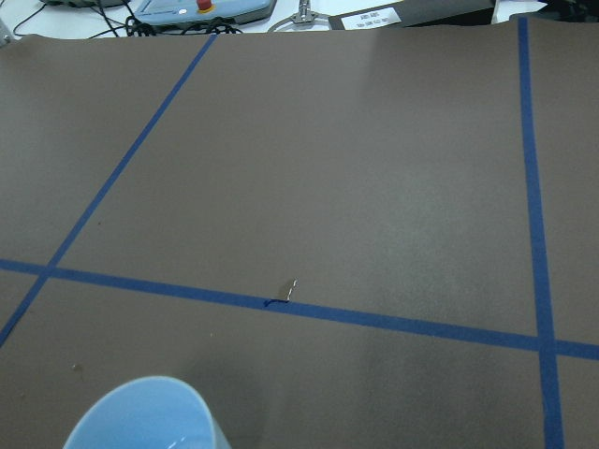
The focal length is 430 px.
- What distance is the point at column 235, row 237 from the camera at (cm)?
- 37.0 cm
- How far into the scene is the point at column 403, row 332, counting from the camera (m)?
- 0.293 m
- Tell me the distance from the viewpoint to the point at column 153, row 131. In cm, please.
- 48.8 cm
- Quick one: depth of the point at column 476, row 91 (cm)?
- 43.8 cm
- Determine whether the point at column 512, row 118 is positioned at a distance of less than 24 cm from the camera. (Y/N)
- N
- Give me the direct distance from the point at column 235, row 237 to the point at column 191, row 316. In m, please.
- 0.077 m
